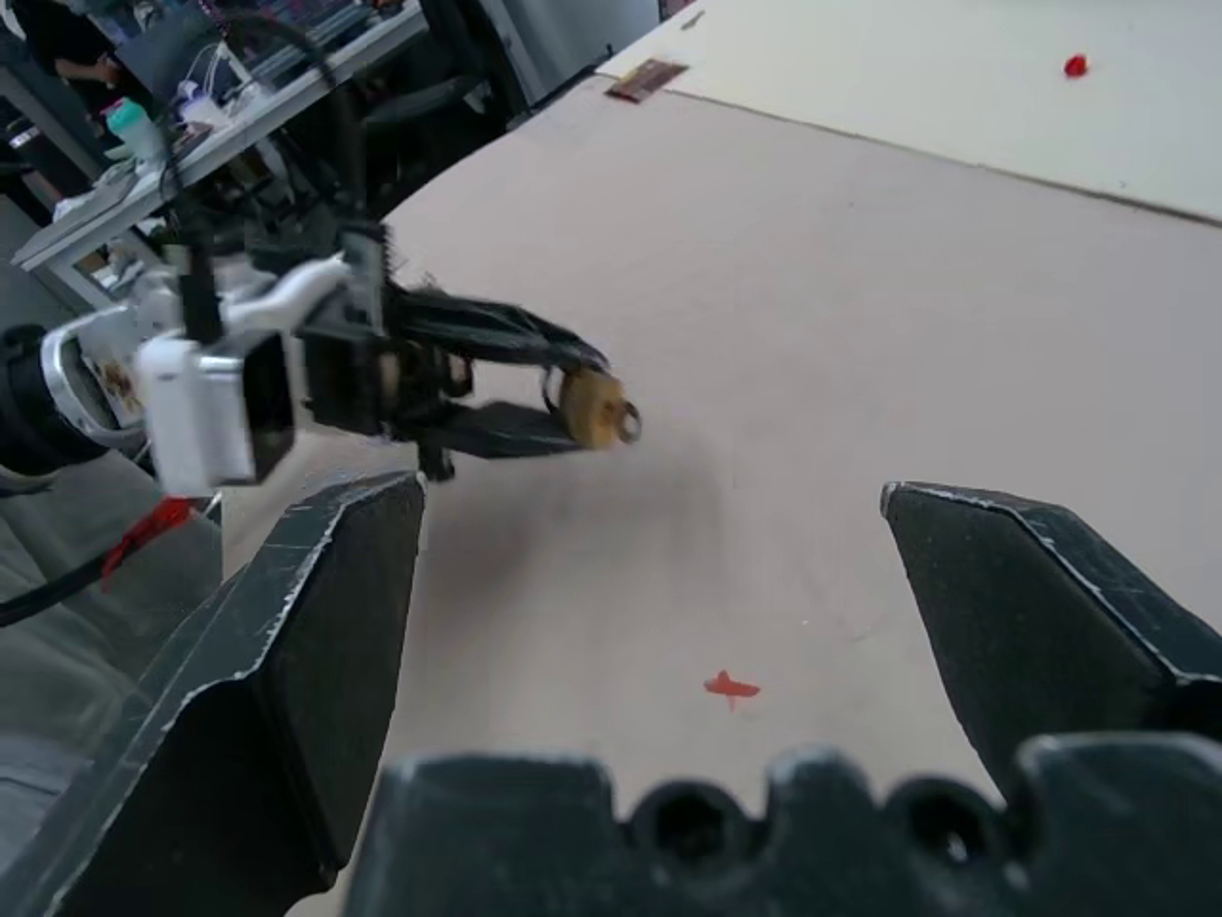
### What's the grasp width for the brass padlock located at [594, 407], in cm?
2.4cm wide.

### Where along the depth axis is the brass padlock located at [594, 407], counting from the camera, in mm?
Approximately 256mm.

